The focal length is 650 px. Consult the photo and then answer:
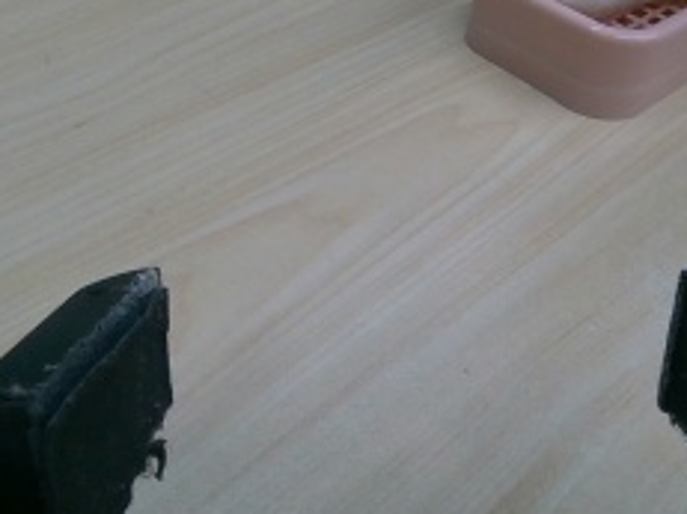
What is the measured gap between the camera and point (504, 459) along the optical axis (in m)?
0.163

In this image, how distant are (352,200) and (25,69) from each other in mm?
158

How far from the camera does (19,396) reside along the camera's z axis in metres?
0.062

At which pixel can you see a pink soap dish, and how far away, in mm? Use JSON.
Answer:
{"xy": [623, 34], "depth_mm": 225}

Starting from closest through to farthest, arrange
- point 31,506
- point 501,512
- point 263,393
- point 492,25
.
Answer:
point 31,506 → point 501,512 → point 263,393 → point 492,25

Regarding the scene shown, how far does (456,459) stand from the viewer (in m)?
0.163

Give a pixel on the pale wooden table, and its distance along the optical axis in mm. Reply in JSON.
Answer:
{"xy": [295, 206], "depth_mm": 220}

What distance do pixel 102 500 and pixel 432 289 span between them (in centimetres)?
13.7

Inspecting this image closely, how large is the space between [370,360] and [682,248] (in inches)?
4.31

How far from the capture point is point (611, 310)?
0.190 metres

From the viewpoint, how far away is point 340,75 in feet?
0.877

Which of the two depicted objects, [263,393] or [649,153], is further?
[649,153]

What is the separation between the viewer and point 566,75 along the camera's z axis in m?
0.245

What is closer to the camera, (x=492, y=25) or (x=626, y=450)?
(x=626, y=450)

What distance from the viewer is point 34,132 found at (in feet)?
0.817

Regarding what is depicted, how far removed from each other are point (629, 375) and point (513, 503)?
51mm

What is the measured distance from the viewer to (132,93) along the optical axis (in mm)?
263

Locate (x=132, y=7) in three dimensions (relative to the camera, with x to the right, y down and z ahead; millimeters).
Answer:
(-99, -117, 305)

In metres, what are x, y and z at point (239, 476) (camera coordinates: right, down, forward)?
(-0.026, 0.055, 0.162)
